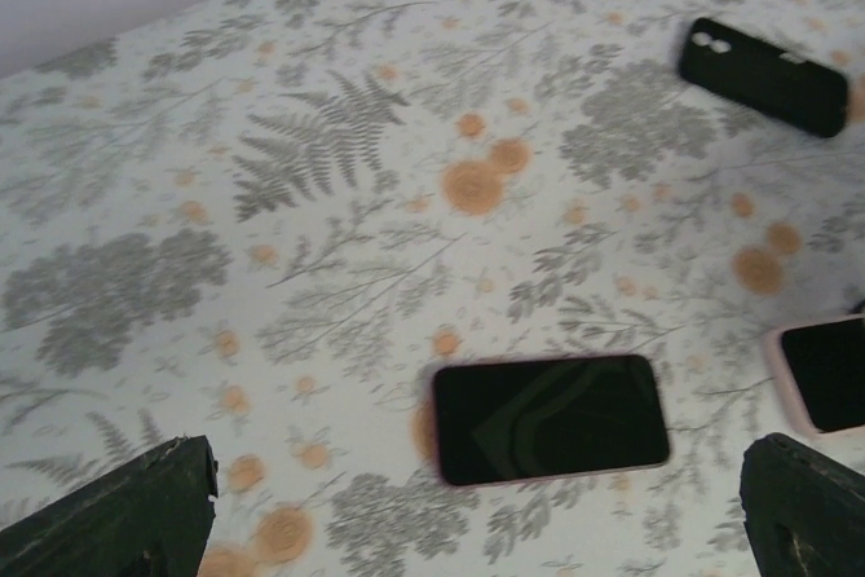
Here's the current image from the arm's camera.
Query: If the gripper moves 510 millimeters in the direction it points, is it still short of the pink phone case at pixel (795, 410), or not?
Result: No
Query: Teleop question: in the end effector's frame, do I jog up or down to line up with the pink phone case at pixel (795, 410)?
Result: Down
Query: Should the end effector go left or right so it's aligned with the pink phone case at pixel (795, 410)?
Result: right
